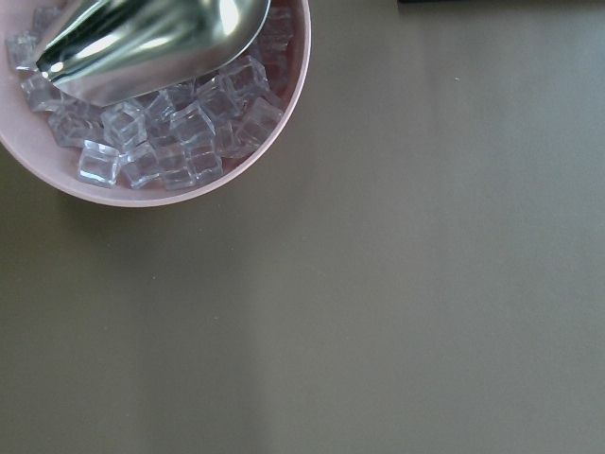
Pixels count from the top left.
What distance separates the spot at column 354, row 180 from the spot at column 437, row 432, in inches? 8.2 in
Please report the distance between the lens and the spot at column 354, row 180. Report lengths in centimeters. 34.5 cm
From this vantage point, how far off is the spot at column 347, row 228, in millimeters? 344 mm
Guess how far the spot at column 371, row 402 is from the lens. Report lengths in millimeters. 340 mm
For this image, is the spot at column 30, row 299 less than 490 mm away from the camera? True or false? true
